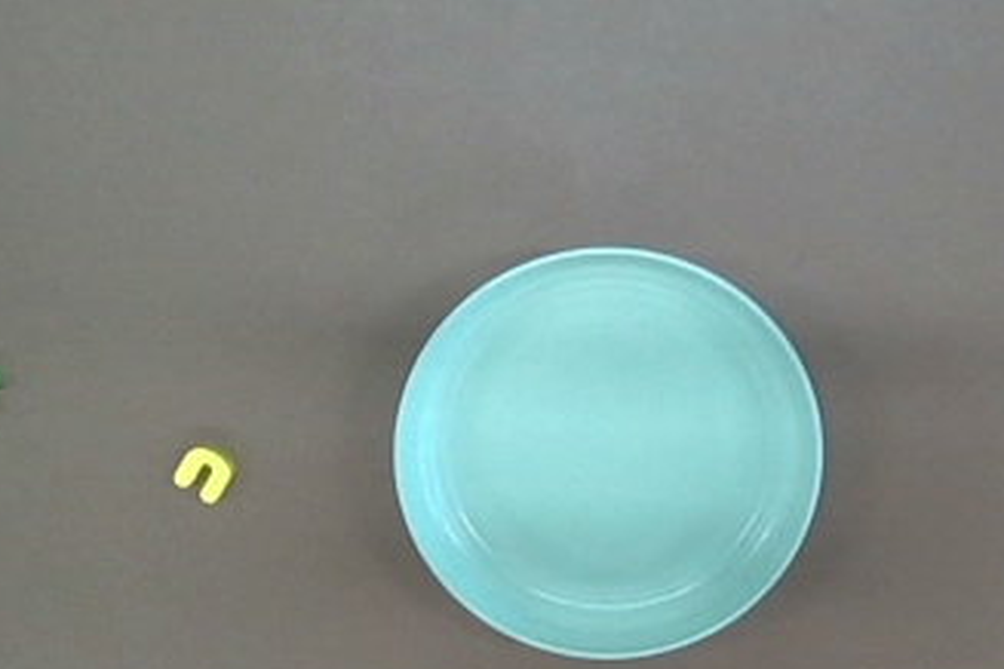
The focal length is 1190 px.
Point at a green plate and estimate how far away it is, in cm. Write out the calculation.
Pixel: (609, 452)
Edge pixels: (394, 454), (824, 454)
Apparent size = 824 - 394 = 430 px
Real size ≈ 19.9 cm
Distance from the camera = focal length * real size / apparent size = 1190 * 19.9 / 430 = 55.1 cm
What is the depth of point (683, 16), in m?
0.52
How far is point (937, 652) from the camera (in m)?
0.61
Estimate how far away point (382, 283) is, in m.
0.55
